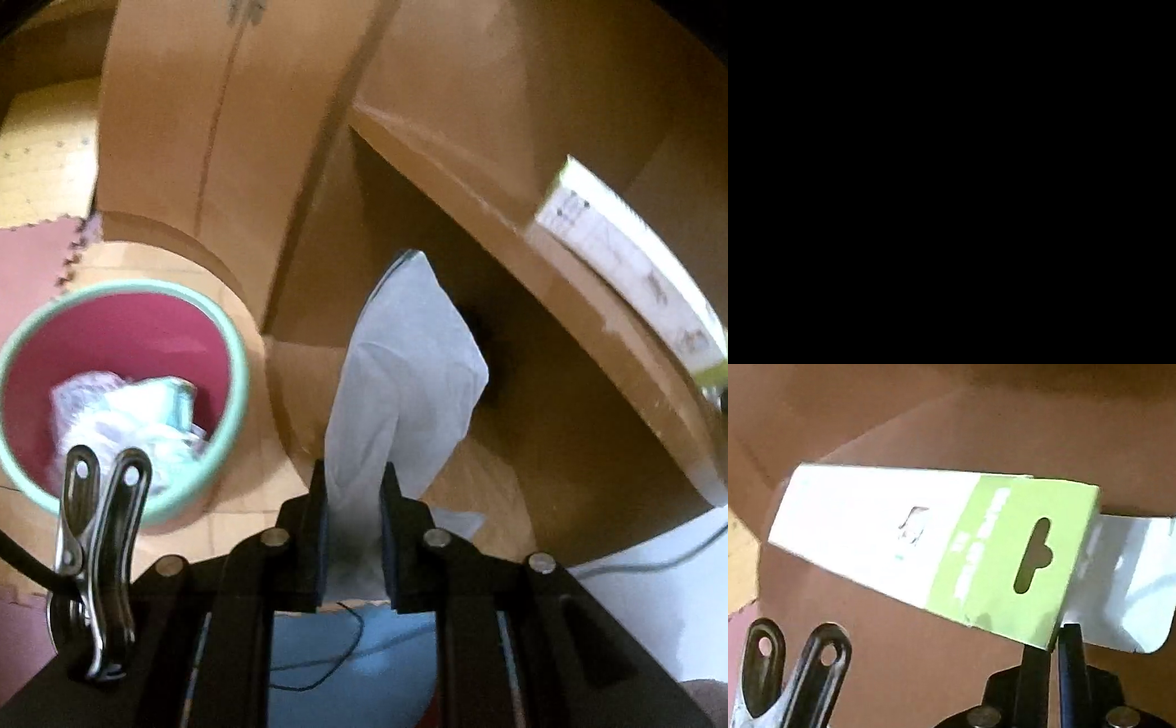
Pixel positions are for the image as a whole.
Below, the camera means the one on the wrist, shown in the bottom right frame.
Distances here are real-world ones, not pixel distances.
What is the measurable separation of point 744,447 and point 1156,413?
392 mm

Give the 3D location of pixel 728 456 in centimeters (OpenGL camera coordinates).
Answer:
(-46.6, 17.0, -73.8)

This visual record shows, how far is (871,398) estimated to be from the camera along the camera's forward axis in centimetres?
37.2

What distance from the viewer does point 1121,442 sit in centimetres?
19.3

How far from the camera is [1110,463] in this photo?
0.187m

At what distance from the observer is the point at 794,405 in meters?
0.368

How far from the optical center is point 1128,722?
7.4 centimetres

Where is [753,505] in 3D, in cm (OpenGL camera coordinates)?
(-44.9, 8.2, -84.1)

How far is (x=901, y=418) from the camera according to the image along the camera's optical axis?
1.112ft

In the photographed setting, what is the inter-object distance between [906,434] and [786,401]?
150 mm

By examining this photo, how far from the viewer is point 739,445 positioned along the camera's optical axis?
393mm

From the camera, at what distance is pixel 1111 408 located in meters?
0.217

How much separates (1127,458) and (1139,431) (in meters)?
0.023

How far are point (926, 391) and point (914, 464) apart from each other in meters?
0.118
